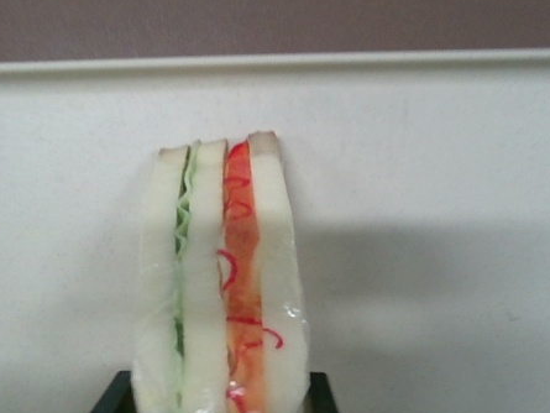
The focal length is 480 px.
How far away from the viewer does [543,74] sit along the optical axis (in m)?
0.20

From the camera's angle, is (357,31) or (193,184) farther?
(357,31)

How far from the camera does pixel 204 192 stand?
165 millimetres

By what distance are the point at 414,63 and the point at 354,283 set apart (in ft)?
0.30

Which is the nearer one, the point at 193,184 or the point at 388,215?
the point at 193,184

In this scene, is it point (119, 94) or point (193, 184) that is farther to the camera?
point (119, 94)

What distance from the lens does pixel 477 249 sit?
0.662 ft

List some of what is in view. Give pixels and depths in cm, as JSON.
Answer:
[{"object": "sandwich", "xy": [220, 332], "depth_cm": 13.2}]

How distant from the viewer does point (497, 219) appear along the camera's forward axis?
20.1cm

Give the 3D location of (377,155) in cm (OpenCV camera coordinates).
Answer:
(4.1, -2.0, 19.7)

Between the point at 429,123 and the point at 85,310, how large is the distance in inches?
6.33

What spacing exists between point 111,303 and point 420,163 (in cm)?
14.0

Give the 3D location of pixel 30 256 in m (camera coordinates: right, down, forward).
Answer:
(-0.101, 0.021, 0.193)

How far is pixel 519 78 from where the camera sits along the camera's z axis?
0.20 m

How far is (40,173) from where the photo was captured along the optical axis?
191 millimetres

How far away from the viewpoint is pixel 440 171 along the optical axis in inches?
7.82

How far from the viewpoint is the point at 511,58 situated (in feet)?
0.64
